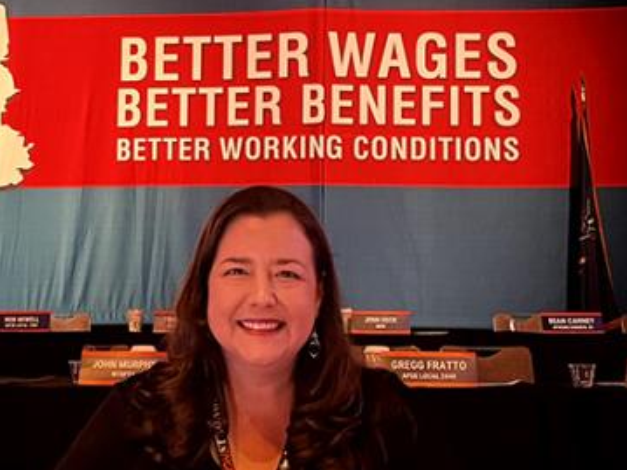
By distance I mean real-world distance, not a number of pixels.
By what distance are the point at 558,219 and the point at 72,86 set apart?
3115 millimetres

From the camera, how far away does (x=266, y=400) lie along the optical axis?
1513mm

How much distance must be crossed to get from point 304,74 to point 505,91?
1.23m

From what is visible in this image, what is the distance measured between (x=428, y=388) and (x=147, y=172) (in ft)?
14.1

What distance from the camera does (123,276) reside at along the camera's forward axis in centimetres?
645

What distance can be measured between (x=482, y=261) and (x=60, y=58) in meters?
2.94

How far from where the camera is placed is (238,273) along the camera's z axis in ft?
4.85

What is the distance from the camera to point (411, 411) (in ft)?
4.85

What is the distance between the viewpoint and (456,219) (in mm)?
6509

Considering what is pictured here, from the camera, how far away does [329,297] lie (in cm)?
162

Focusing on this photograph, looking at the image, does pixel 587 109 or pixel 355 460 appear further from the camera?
pixel 587 109

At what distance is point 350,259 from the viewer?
21.1ft

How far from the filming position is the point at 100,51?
663 centimetres

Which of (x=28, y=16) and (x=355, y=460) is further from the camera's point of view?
(x=28, y=16)

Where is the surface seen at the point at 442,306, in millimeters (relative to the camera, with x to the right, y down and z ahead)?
(775, 434, 6415)

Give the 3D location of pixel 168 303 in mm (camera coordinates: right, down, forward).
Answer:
(-895, 420, 6420)

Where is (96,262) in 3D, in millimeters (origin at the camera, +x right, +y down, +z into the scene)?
(-1353, 173, 6465)

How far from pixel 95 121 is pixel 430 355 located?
4.29 meters

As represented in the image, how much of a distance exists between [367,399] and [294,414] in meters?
0.12

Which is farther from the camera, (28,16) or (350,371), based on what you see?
(28,16)

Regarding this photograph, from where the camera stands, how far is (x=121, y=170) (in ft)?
21.5
